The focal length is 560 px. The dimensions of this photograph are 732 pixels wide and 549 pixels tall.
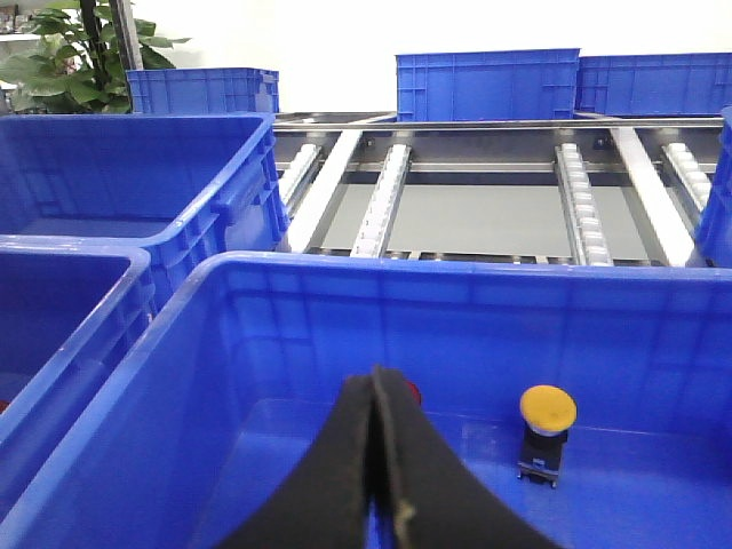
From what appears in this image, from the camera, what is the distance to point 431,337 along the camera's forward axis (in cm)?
45.5

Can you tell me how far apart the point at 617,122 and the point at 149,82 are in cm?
141.9

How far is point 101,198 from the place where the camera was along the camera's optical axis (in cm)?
85.2

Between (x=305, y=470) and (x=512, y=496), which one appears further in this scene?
(x=512, y=496)

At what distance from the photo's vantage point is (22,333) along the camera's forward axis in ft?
1.803

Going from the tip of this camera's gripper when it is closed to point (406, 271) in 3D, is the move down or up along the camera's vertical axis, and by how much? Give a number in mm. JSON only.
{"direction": "up", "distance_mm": 24}

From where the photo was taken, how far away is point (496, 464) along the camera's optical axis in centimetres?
46.1

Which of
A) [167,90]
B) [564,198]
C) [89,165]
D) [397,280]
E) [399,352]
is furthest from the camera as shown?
[167,90]

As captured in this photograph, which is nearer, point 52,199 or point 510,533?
point 510,533

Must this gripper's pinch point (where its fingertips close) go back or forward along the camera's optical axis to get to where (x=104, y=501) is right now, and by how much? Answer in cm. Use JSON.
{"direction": "forward", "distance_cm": 20.7}

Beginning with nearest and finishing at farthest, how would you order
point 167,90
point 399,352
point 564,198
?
point 399,352
point 564,198
point 167,90

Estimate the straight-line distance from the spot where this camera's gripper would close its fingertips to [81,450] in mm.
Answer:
254

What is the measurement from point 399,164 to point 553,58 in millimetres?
576

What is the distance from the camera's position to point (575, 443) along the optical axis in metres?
0.470

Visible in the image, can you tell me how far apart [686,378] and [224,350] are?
14.33 inches

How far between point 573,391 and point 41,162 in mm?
788

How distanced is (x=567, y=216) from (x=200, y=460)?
629 millimetres

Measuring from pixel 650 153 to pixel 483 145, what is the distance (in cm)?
28.8

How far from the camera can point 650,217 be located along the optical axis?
75.8cm

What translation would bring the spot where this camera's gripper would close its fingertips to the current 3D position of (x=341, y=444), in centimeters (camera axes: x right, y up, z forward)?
(-0.6, 0.4, -3.1)

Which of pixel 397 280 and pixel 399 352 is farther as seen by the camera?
pixel 399 352

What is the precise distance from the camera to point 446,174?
108.5 cm

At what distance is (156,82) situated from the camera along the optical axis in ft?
5.945

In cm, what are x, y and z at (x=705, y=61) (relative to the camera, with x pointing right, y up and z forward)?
(94.5, 55.2, 156.6)

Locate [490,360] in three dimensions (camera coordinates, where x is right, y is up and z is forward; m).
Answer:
(0.103, -0.081, 0.457)

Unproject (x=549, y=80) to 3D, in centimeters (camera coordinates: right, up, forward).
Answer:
(44.7, 43.2, 135.6)

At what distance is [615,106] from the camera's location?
5.381ft
